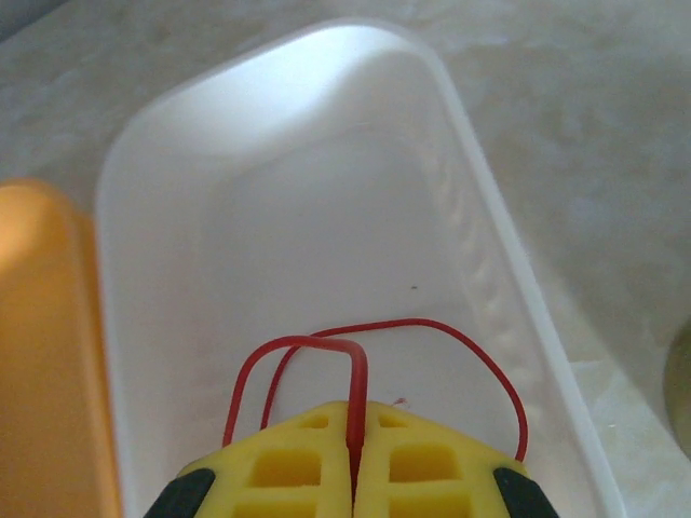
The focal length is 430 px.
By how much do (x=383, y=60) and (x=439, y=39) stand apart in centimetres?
7.9

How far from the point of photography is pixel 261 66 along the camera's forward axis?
0.190m

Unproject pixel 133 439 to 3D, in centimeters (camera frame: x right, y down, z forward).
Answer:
(-8.2, 6.8, 16.3)

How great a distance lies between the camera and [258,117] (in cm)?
21.8

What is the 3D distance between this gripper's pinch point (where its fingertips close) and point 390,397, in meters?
0.111

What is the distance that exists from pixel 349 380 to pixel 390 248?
0.223 ft

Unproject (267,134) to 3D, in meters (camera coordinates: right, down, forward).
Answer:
(-0.043, -0.070, 0.230)

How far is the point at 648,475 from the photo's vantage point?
0.555 ft

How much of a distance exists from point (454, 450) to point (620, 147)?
193 millimetres

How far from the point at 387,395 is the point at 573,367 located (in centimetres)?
8.4

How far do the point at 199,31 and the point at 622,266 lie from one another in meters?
0.295

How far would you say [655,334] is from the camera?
0.588ft

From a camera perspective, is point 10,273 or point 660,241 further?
point 10,273

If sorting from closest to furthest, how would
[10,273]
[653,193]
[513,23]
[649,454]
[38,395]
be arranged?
[649,454]
[653,193]
[513,23]
[38,395]
[10,273]

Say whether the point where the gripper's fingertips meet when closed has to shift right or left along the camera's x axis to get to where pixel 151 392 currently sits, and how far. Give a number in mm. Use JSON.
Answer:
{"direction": "left", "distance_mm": 83}

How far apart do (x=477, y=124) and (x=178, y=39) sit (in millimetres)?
216

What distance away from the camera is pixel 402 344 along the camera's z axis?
7.97 inches

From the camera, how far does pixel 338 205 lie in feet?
0.748

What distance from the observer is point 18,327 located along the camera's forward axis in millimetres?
268

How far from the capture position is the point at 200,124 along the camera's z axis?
0.692 ft

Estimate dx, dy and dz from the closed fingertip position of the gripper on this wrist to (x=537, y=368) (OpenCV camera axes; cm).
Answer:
(6.2, -0.1, 4.5)

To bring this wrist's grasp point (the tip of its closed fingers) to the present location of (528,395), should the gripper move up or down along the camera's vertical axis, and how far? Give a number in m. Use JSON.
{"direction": "down", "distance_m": 0.020}

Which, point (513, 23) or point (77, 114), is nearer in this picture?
point (513, 23)

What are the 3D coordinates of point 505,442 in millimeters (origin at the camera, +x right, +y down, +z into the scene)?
(68, 77, 180)

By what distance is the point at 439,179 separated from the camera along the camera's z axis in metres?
0.208

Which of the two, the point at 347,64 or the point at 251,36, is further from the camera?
the point at 251,36

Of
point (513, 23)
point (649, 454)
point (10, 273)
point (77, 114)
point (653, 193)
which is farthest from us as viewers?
point (77, 114)
